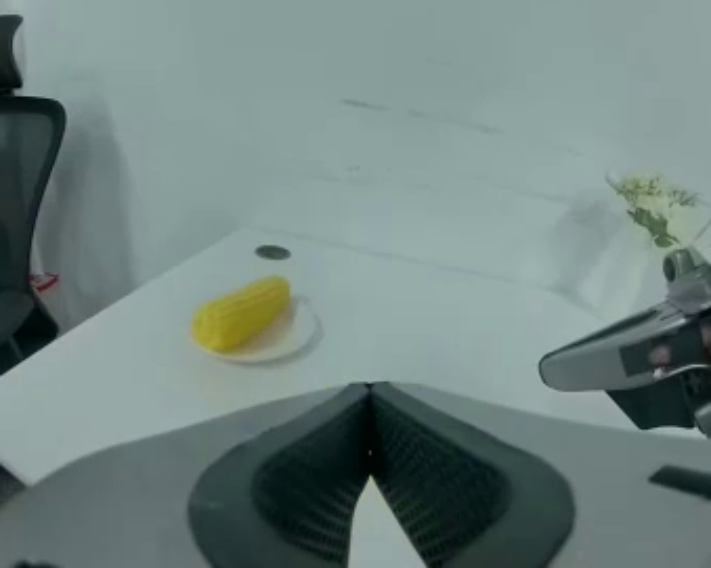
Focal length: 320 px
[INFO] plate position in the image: (290, 338)
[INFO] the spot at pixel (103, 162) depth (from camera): 69.5cm
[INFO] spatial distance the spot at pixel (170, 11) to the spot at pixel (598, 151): 106.0cm
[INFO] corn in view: Yes
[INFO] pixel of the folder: No folder in view
